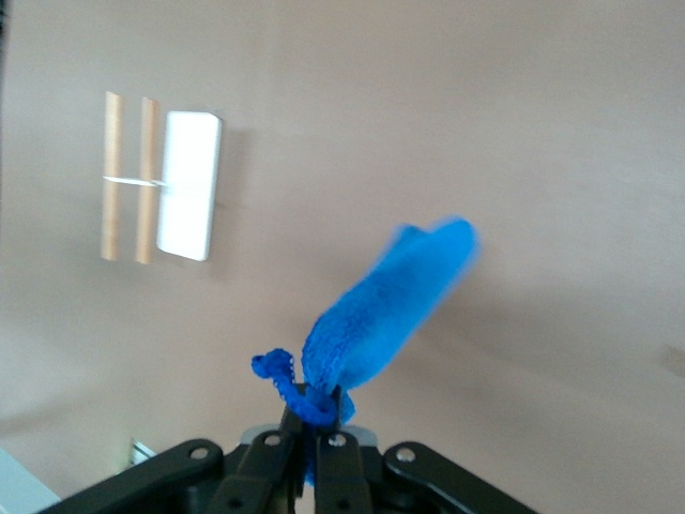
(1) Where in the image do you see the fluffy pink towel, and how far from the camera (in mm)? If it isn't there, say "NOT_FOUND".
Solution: NOT_FOUND
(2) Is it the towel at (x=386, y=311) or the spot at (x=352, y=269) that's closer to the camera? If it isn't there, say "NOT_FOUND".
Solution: The towel at (x=386, y=311).
